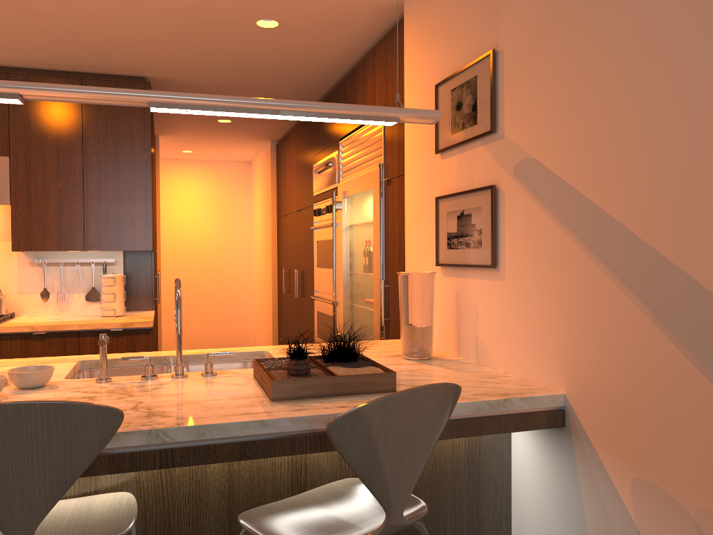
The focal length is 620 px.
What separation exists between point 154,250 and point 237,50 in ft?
6.82

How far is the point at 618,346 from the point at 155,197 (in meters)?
5.21

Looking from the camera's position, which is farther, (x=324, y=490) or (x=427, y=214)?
(x=427, y=214)

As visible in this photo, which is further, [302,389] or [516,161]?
[516,161]

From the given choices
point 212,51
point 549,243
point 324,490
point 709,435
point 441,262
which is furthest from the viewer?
point 212,51

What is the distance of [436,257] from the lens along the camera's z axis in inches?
105

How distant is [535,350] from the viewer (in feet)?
6.58

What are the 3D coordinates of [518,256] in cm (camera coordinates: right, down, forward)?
(55, -4, 210)

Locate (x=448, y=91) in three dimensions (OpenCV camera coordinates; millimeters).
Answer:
(382, -729, 2559)

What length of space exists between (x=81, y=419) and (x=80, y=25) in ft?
9.13

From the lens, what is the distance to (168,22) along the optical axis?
333cm

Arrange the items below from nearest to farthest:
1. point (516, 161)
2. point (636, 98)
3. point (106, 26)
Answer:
point (636, 98)
point (516, 161)
point (106, 26)

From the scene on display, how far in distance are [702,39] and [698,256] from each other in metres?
0.48

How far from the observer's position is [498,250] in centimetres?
222

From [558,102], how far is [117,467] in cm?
159

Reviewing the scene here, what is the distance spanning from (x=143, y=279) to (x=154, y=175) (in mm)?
1423

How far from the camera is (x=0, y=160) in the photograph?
4043 millimetres

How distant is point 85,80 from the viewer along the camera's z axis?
419 cm

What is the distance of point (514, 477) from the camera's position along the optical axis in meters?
2.14

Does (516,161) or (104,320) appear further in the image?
(104,320)

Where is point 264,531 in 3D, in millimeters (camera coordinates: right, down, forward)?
(-221, 631, 1479)

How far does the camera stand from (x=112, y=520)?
156 centimetres

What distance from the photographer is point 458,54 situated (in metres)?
2.50
